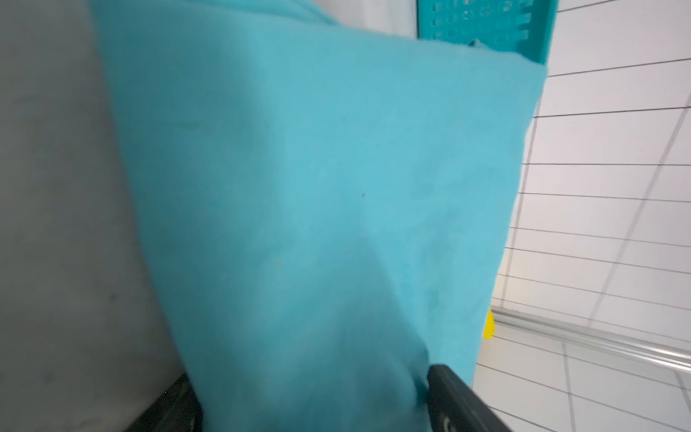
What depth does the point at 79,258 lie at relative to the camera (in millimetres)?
56

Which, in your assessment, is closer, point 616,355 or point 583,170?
point 583,170

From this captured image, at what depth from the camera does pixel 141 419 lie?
63mm

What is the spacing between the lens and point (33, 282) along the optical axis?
0.050 metres

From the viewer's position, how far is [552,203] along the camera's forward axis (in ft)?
1.879

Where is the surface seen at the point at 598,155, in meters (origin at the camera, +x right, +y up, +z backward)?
(0.418, 0.093, -0.504)

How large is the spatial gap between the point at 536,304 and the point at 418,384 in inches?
29.82

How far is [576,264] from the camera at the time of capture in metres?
0.617

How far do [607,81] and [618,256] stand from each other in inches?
12.29

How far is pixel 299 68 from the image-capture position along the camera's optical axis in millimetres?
57

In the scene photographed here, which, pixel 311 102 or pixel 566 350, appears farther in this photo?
pixel 566 350

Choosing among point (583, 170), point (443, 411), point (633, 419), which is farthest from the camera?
point (633, 419)

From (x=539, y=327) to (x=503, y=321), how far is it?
73 millimetres

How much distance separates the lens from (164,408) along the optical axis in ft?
0.218

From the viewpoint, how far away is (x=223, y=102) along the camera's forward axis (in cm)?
5.4

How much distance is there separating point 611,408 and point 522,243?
0.355 meters

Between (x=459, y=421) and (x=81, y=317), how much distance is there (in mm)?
99

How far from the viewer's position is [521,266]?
0.670 meters

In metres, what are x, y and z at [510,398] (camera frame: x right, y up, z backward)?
(0.358, -0.373, -0.635)

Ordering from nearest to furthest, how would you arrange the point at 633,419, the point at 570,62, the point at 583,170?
the point at 570,62
the point at 583,170
the point at 633,419

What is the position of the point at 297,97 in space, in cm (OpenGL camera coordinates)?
(-1.0, 2.3, -5.7)

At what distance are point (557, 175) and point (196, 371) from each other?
644 mm

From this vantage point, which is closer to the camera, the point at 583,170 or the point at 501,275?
the point at 583,170
